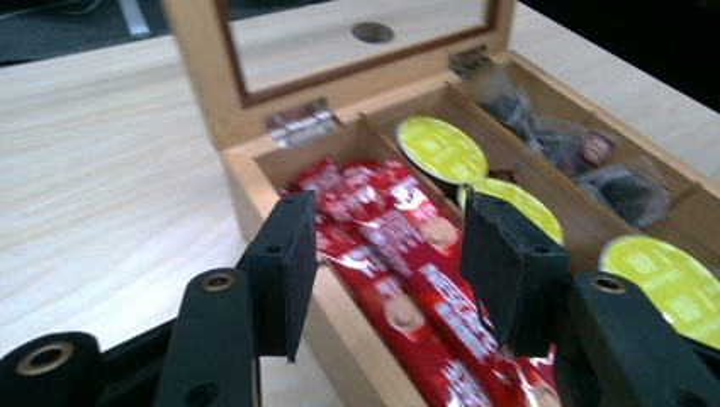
1. Looking at this photo, what's the depth of the spot at (479, 27)?
10.0 in
2. Does the red packets located at (399, 229) sit beyond the 10 in mark from the camera? True or false?
false
3. what is distance of the spot at (642, 204) to the camera
8.1 in
4. Compute the depth of the spot at (157, 139) in camera coordinates.
11.2 in
5. i need the depth for the spot at (462, 178)
7.5 in
6. Find out if the spot at (202, 197) is farther than 5 in from the camera
True or false?
true
